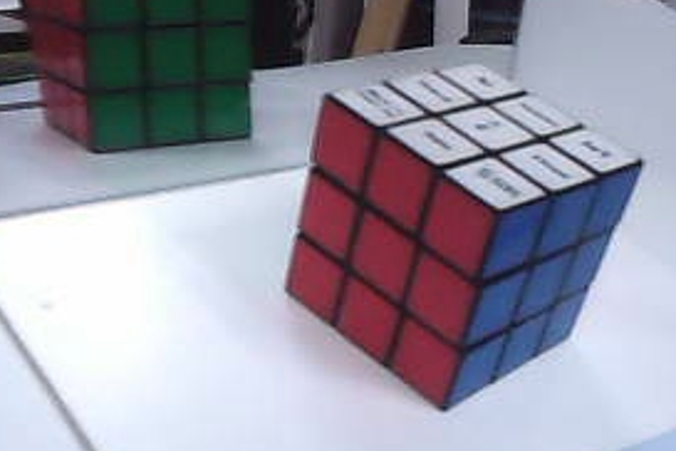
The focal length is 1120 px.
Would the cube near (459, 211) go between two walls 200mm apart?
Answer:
yes
